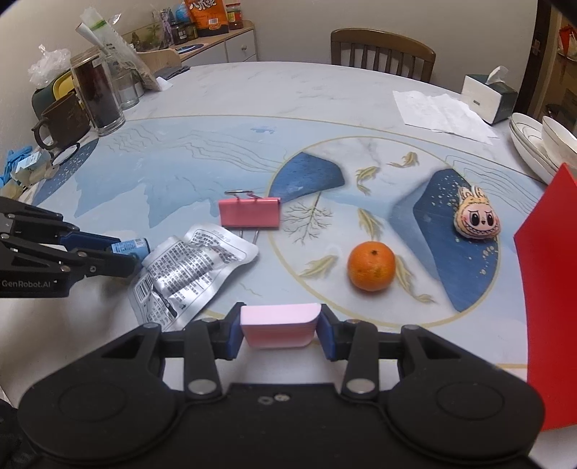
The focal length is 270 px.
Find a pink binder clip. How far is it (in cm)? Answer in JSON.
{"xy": [250, 213], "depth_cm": 22.5}
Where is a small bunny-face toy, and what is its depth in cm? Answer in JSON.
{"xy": [476, 218], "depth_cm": 20.1}
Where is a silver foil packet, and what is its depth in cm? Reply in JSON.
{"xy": [195, 269], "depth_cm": 19.9}
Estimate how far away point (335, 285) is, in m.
0.200
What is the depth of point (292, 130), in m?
0.335
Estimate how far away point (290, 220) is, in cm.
24.1
